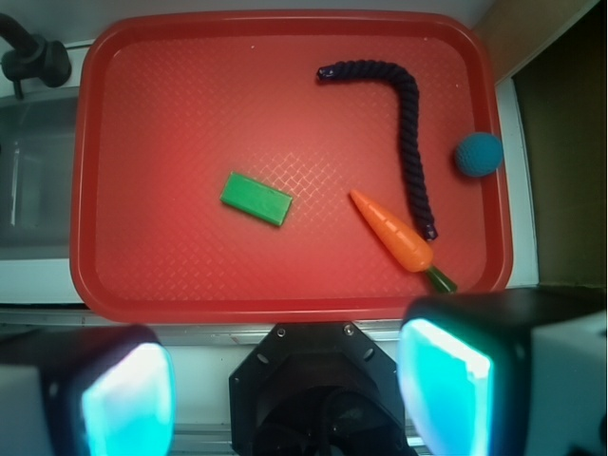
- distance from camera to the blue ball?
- 280 mm
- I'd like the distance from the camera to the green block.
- 286 mm
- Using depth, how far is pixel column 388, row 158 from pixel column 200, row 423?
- 310 mm
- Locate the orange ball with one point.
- not in view
